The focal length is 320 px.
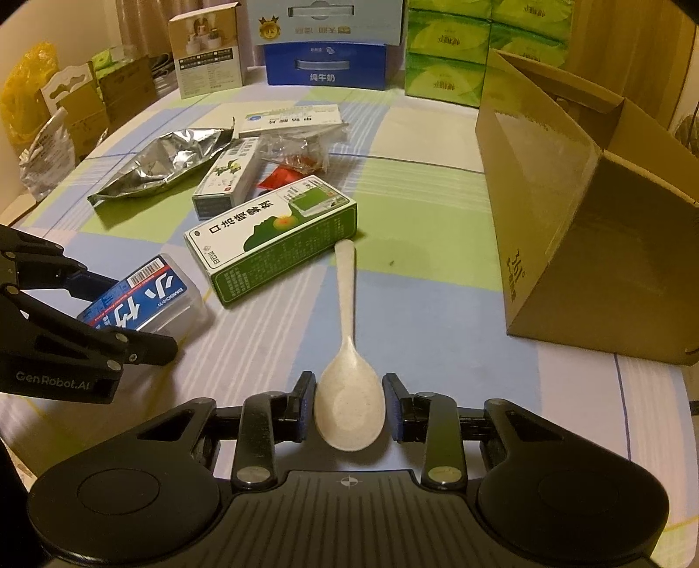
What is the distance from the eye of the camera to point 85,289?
155 millimetres

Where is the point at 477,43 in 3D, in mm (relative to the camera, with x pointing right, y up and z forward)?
(199, 393, 353)

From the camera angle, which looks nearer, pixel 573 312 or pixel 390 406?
pixel 390 406

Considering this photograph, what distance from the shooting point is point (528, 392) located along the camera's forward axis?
0.163m

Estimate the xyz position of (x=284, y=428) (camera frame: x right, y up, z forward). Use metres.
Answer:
(-0.019, -0.038, 0.092)

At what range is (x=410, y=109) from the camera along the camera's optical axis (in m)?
0.418

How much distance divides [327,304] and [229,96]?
0.507 metres

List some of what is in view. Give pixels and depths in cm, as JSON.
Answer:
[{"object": "open cardboard box", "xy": [589, 209], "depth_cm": 10.6}, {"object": "cream plastic spoon", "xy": [349, 406], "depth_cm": 12.9}]

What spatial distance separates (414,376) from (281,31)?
0.583m

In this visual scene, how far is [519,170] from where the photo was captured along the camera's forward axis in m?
0.190

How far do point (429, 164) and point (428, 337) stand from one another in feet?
0.687

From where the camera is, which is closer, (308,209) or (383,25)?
(308,209)

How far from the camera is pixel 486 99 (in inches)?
11.79

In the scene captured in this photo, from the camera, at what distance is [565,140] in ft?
0.385

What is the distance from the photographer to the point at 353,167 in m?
0.305

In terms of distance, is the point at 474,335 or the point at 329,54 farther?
the point at 329,54

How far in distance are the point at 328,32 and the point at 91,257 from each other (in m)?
0.488

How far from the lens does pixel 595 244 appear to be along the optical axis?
0.377 ft
